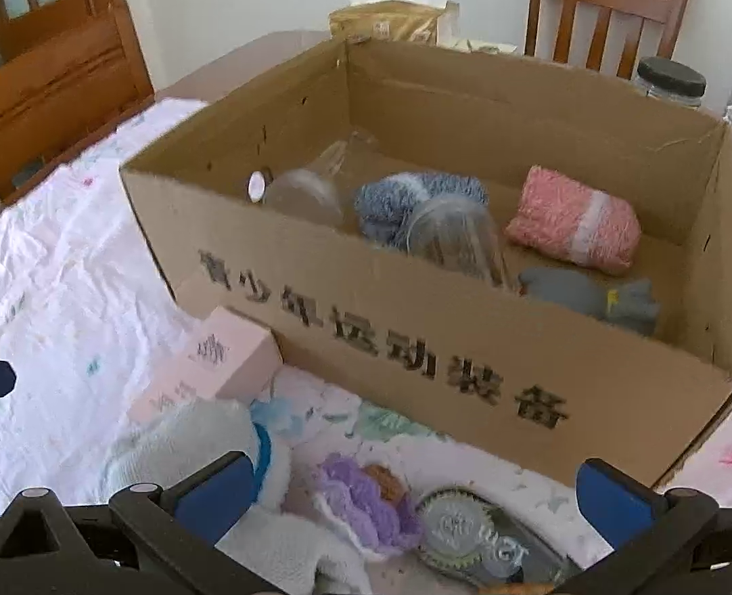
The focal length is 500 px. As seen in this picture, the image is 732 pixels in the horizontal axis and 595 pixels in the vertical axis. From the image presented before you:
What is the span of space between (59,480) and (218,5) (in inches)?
71.55

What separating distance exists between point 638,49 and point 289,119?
1.05 metres

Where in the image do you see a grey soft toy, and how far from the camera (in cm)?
[590,296], 23.1 cm

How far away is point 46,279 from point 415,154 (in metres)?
0.32

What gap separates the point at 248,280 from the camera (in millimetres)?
233

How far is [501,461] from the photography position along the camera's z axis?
219 mm

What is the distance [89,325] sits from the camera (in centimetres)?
30.8

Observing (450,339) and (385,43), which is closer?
(450,339)

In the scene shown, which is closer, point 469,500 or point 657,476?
point 657,476

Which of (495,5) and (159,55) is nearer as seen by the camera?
(495,5)

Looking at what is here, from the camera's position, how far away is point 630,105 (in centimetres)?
27.4

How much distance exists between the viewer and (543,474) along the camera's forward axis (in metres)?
0.21

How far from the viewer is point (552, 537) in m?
0.19

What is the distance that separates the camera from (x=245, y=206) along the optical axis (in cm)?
19.3

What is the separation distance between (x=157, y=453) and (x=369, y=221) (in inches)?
7.50

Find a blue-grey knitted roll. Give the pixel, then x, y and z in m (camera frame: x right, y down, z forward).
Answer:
[415, 197], at (0.029, -0.060, 0.299)

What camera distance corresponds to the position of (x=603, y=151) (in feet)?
1.01

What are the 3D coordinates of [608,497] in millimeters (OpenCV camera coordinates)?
(55, 45, 99)

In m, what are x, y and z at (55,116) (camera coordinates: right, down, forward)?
(-0.446, -0.265, 0.587)

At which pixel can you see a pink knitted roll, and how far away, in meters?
(574, 218), 0.290 meters
